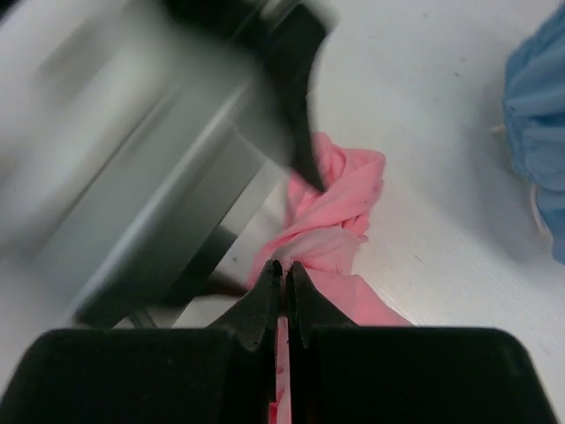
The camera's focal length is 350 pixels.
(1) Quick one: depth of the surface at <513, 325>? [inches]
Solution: 13.9 in
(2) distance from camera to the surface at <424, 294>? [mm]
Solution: 371 mm
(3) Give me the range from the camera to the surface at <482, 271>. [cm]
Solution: 37.2 cm
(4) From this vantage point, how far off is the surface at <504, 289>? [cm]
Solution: 36.4 cm
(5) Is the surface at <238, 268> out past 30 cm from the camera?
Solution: yes
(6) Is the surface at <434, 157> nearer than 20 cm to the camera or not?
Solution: no
